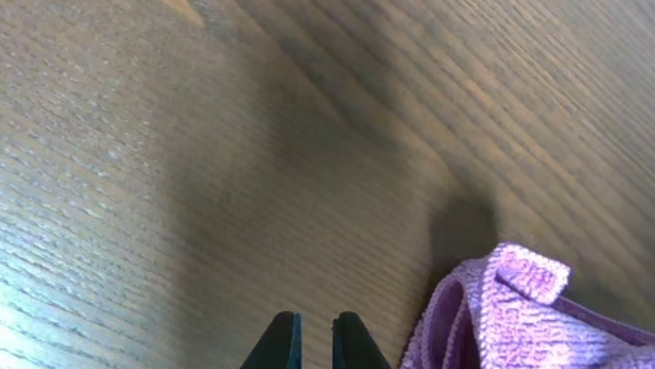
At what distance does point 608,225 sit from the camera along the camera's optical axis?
11.41 inches

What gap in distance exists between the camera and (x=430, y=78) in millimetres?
241

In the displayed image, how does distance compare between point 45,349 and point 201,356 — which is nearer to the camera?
point 45,349

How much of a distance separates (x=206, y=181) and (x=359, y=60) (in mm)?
94

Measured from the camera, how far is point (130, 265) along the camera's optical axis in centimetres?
17.6

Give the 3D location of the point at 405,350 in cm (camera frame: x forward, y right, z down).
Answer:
(22.4, 3.6, 7.8)

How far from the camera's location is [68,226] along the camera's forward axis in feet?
0.551

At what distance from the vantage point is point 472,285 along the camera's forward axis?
0.610 ft

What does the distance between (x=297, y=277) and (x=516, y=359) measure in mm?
91

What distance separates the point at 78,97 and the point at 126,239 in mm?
56

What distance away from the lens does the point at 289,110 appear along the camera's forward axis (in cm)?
20.8

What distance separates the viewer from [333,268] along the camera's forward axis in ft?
0.691

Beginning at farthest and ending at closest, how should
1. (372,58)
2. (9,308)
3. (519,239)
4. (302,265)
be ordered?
1. (519,239)
2. (372,58)
3. (302,265)
4. (9,308)

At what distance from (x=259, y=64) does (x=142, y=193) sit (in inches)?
2.90

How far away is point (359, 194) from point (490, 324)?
0.078 metres

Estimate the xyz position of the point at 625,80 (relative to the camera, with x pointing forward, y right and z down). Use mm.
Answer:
(308, 194, -68)

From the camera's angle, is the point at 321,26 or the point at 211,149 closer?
the point at 211,149

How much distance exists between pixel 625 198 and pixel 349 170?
194 mm

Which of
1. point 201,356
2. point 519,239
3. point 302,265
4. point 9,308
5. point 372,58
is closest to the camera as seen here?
point 9,308

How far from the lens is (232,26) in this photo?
0.199 metres

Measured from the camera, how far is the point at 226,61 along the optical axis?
0.197 meters

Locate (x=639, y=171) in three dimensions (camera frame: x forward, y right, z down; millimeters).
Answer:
(306, 201, -9)
